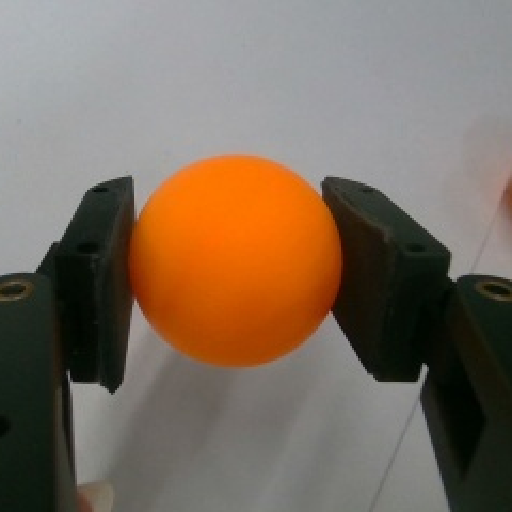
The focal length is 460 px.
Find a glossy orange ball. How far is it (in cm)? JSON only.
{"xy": [233, 257], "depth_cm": 7.7}
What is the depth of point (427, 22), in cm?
20.7
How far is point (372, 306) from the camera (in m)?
0.084
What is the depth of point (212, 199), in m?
0.081
